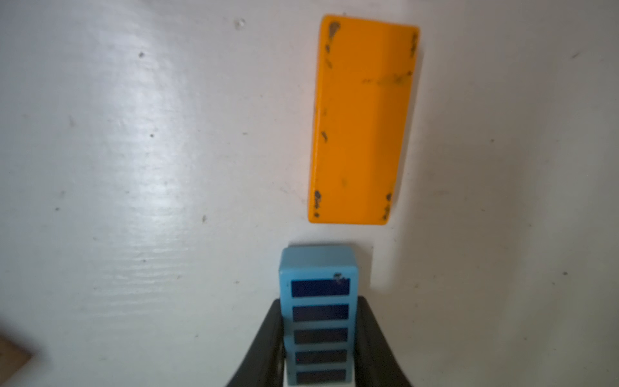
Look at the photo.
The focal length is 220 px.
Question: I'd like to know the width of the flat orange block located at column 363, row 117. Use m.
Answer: The flat orange block located at column 363, row 117: about 0.030 metres.

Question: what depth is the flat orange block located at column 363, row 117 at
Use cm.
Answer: Approximately 6.8 centimetres.

